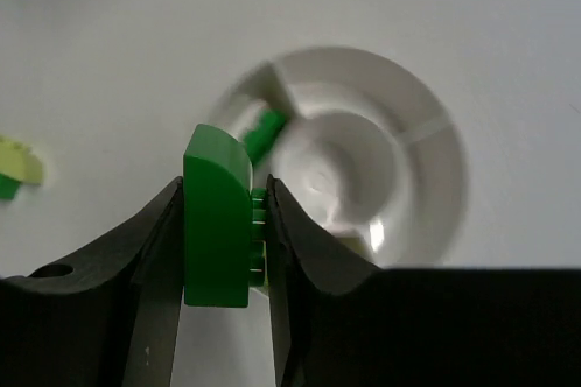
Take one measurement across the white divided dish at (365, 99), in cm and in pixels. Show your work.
Physical size ≈ 13.8 cm
Edge pixels: (254, 72), (461, 217)
Apparent size = √((461 - 254)² + (217 - 72)²) = 253 px
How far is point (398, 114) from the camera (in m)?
0.285
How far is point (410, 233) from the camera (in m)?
0.306
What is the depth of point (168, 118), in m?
0.352
